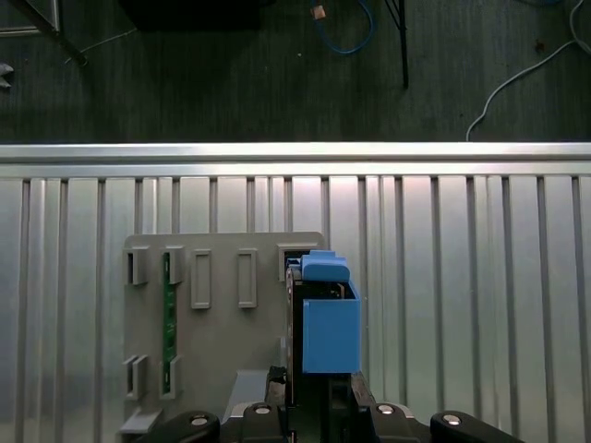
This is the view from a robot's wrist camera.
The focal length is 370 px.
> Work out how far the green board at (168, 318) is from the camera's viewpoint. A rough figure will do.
0.35 meters
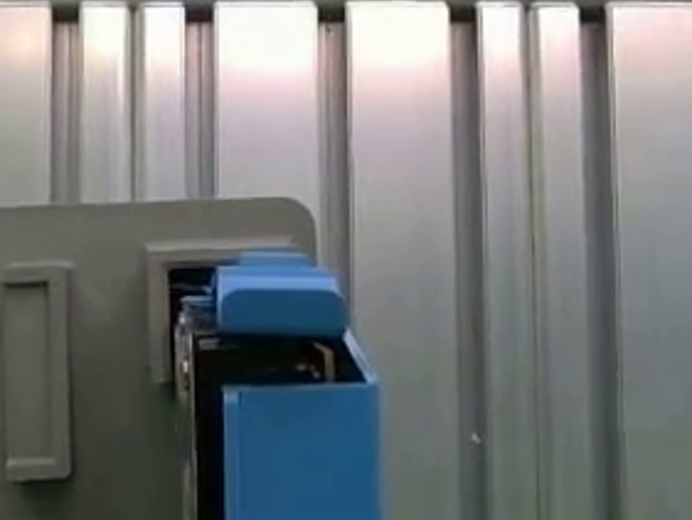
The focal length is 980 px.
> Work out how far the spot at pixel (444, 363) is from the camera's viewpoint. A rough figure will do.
0.29 meters
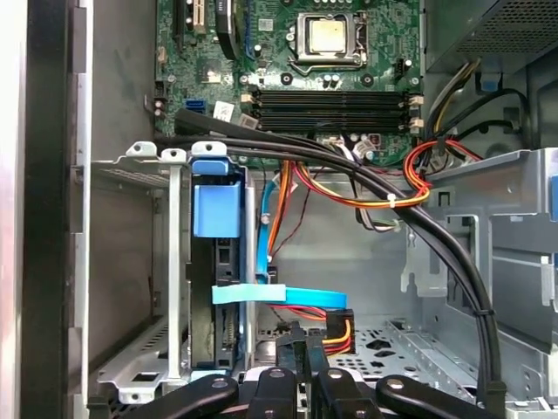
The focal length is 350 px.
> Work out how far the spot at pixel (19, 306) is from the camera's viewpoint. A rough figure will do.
0.15 meters
